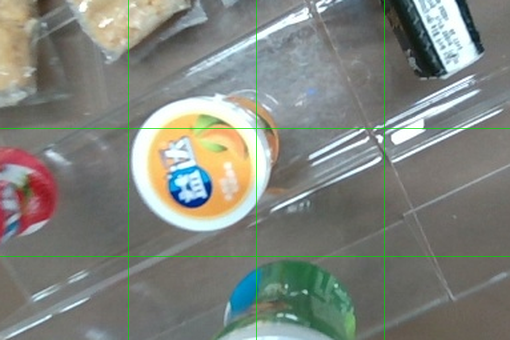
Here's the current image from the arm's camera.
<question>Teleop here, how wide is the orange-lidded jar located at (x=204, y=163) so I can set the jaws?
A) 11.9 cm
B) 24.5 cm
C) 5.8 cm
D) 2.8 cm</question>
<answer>C) 5.8 cm</answer>
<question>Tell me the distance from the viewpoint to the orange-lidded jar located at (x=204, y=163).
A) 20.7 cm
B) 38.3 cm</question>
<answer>A) 20.7 cm</answer>
